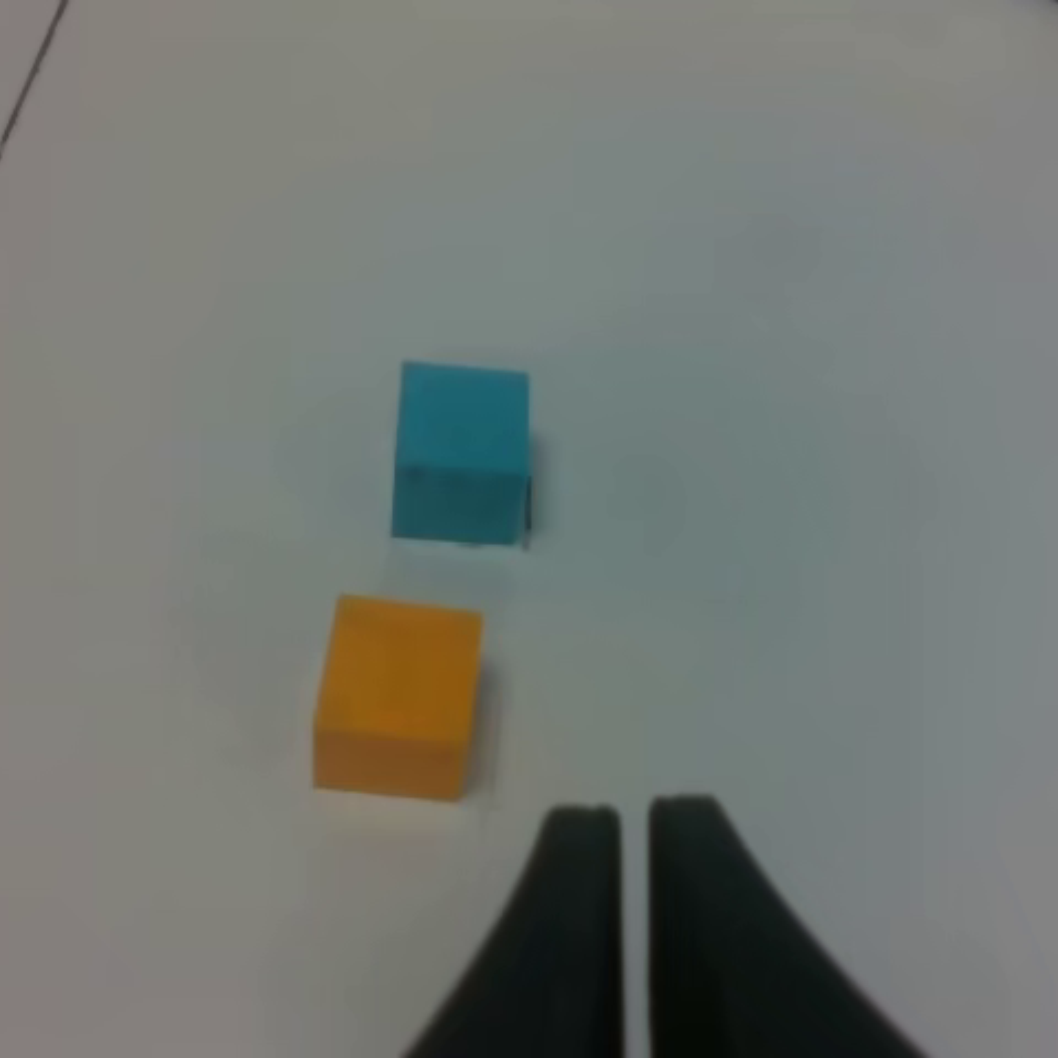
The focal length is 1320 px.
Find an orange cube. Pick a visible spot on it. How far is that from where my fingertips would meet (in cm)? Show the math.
Where the fingertips would meet: at (619, 878), depth ≈ 12.0 cm
Orange cube: at (397, 697), depth ≈ 34.9 cm
Forward = object depth - fingertip depth = 34.9 - 12.0 = 22.9 cm
Right of the fingertips ≈ -4.9 cm
Down from the fingertips ≈ 1.1 cm
Distance = √(forward² + right² + down²) = √(22.9² + (-4.9)² + 1.1²) = 23.4 cm
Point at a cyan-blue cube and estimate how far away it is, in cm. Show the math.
Position in the image: (461, 448)
Edge pixels: (459, 543), (469, 367)
Span in pixels = √((469 - 459)² + (543 - 367)²) = 176 px
Actual span ≈ 5.6 cm
Depth = focal length · actual span / span in pixels = 1320 · 5.6 / 176 = 42.0 cm
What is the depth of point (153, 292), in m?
0.47
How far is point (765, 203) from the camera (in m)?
0.54
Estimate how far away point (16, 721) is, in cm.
37.0
